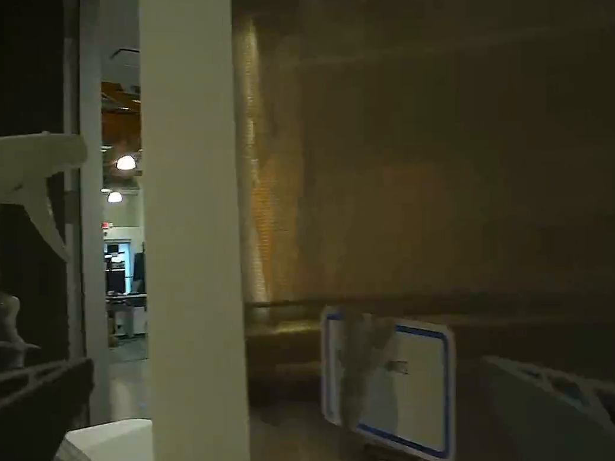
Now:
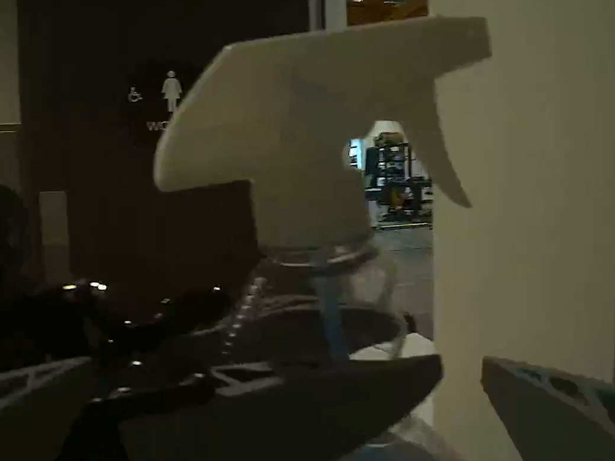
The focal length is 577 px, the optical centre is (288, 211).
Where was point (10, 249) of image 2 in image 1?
out of view
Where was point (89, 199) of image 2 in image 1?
out of view
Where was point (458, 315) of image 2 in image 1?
[167, 387]
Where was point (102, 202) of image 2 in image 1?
out of view
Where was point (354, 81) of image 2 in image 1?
out of view
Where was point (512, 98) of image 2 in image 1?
[196, 196]
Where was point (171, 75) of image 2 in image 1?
out of view
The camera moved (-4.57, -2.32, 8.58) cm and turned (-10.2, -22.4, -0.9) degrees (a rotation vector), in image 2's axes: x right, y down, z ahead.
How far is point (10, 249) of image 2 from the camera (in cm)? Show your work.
Match in image 1: out of view, so can't triangulate
Depth ≈ 15.8 cm
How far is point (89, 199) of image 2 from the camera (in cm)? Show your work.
Match in image 1: out of view, so can't triangulate
Depth ≈ 172.7 cm
